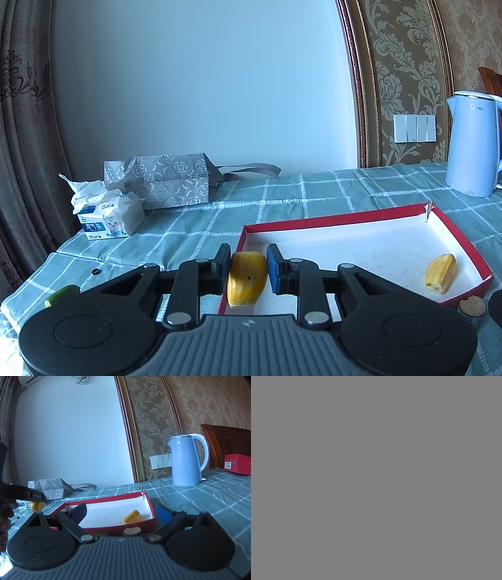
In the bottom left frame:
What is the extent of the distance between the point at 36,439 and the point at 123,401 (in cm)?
86.0

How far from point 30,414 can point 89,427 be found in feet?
2.540

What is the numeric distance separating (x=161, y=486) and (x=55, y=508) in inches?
20.36

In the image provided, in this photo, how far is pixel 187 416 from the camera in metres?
0.755

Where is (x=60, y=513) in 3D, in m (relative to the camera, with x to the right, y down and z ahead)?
(-0.048, 0.030, 0.082)

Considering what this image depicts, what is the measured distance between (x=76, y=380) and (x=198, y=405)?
1147 millimetres

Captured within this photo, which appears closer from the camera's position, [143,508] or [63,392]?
[143,508]

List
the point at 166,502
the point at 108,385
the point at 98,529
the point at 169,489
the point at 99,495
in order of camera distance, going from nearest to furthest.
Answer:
1. the point at 98,529
2. the point at 166,502
3. the point at 169,489
4. the point at 99,495
5. the point at 108,385

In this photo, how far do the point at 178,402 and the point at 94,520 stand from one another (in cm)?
101.3

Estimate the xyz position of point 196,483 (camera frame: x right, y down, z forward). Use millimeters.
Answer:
(348, 35, 453)

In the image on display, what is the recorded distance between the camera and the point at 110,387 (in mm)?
755

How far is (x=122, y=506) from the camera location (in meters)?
0.392

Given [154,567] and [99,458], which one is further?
[99,458]

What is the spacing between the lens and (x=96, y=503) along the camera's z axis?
1.379 ft

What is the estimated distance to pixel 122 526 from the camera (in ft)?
0.734

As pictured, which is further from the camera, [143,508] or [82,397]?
[82,397]

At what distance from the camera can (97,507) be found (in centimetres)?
41.3

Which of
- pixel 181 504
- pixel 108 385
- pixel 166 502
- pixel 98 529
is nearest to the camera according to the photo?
pixel 98 529

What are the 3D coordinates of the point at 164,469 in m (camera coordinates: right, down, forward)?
(0.304, -0.046, 0.773)

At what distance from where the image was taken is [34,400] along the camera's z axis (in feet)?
2.637

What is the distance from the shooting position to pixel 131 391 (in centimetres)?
70.7

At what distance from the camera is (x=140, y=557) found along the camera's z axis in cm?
4.3

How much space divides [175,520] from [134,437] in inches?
28.99
